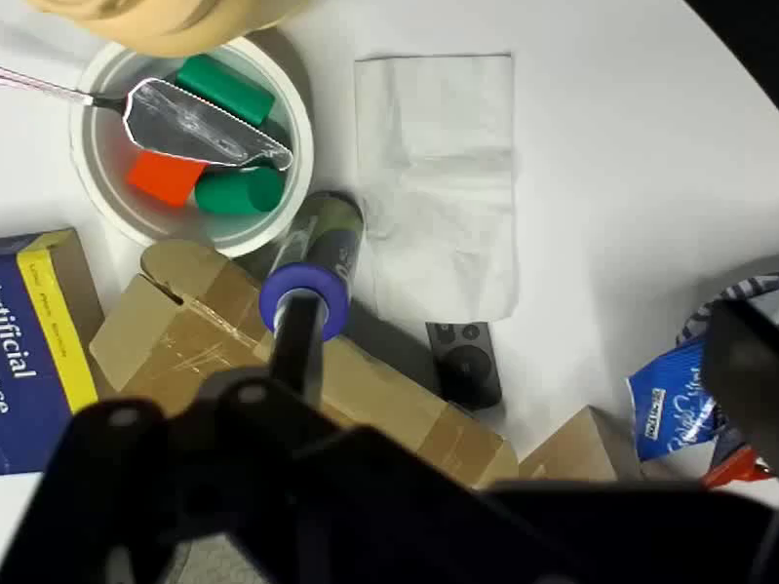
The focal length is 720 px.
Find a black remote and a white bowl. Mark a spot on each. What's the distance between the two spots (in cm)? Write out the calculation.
Black remote: pixel (459, 339), depth ≈ 55.4 cm
White bowl: pixel (142, 217), depth ≈ 48.2 cm
Offset in the image plane ≈ 24.0 cm
Depth offset = 55.4 - 48.2 = 7.2 cm
Distance = √(offset in the image plane² + depth offset²) = √(24.0² + 7.2²) = 25.1 cm
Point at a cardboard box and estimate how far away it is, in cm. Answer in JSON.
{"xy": [181, 332], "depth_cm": 48.6}
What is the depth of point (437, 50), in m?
0.479
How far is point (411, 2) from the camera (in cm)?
46.9
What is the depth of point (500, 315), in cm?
54.4
